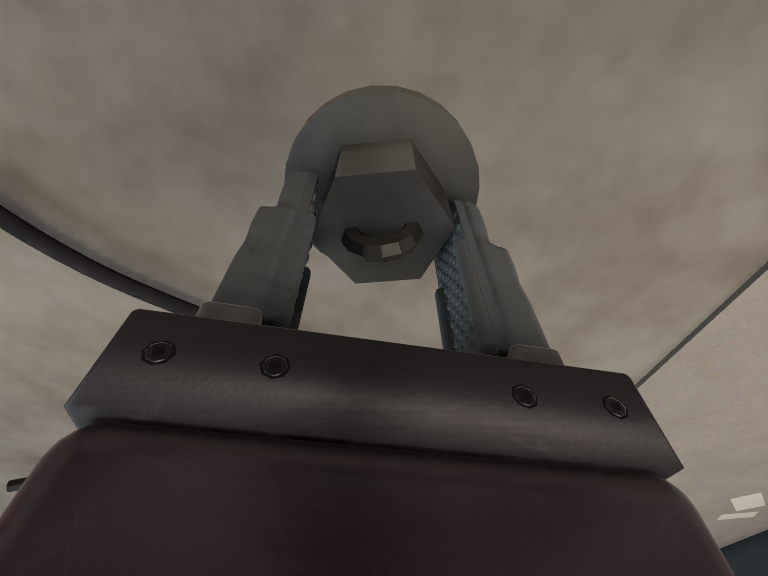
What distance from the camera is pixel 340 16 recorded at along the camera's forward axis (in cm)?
31.5

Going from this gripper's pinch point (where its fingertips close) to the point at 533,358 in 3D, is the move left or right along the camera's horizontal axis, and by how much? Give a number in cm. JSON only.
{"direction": "right", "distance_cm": 3.5}

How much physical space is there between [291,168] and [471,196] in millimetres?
74

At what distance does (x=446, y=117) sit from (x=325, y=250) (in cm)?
6.5

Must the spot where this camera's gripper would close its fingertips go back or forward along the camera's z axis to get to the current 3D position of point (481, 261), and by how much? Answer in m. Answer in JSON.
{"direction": "back", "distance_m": 0.035}

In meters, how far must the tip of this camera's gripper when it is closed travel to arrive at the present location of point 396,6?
0.26

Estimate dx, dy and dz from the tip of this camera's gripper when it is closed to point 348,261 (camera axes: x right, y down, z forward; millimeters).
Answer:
(-12, 18, -7)

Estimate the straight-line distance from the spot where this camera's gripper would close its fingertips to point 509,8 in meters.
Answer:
0.28

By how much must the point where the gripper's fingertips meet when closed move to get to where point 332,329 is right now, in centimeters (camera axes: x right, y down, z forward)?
(-7.5, 8.9, 41.1)

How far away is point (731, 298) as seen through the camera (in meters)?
0.52

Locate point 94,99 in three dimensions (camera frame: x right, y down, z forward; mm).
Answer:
(-272, -177, 356)

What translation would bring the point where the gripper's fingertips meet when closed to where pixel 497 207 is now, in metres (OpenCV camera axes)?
(0.131, -0.064, 0.280)

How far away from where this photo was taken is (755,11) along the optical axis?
313 mm

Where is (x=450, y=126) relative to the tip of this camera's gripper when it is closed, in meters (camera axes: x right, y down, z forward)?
(0.026, -0.031, -0.012)

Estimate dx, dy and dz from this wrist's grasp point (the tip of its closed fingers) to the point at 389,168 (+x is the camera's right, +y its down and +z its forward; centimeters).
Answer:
(0.3, -1.1, -2.8)

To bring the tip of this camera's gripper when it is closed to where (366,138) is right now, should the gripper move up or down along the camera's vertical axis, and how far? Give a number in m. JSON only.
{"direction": "up", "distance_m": 0.028}

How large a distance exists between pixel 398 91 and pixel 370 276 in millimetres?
67

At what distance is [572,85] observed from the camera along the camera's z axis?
349 mm

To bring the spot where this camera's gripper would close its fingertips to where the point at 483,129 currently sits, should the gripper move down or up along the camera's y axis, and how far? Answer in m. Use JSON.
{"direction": "up", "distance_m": 0.129}

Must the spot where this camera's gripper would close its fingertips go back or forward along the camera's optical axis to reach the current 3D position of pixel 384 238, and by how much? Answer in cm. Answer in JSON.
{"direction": "back", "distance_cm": 2.5}
